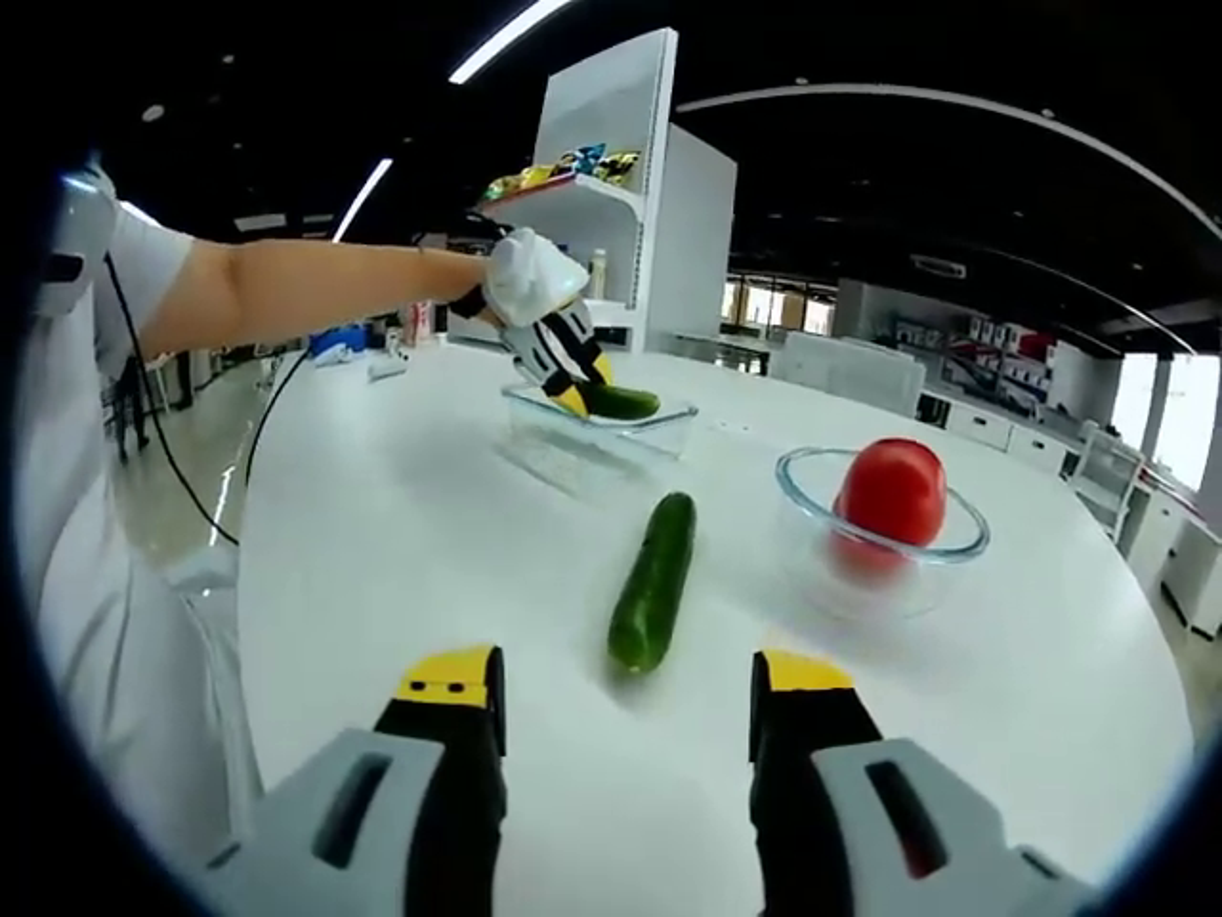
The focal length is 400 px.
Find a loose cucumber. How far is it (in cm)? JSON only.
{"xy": [652, 579], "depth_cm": 20.1}
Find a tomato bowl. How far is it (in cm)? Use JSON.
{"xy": [821, 516], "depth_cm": 20.6}
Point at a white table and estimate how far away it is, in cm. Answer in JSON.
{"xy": [421, 554], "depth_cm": 23.6}
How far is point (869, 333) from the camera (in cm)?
514.4
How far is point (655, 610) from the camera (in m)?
0.181
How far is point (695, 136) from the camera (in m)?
2.679
